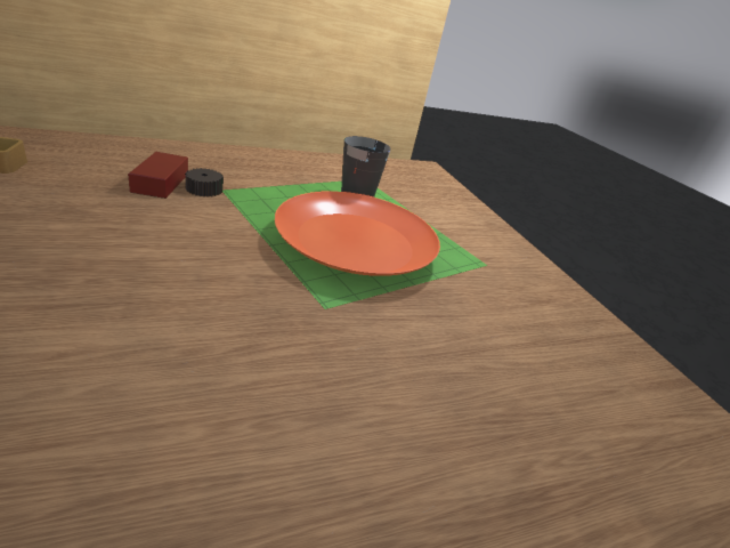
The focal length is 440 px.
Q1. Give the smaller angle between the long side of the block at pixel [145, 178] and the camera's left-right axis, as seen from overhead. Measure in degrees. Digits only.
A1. 89

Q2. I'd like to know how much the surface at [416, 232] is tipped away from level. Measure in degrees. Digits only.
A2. 32

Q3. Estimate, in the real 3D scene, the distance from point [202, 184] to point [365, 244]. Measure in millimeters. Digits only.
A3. 248

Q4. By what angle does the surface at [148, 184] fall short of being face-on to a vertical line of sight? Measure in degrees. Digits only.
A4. 90

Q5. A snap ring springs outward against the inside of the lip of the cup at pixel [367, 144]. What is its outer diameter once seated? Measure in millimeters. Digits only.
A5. 71

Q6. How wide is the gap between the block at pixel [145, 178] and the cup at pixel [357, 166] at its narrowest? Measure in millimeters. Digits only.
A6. 234

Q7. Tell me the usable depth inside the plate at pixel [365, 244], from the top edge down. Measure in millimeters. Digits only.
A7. 21

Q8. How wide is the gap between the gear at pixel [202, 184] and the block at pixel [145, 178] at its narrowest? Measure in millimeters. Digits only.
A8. 11

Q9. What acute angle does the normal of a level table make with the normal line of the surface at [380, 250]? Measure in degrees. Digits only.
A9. 0

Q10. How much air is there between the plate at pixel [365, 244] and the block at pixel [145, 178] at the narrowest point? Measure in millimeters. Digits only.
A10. 157

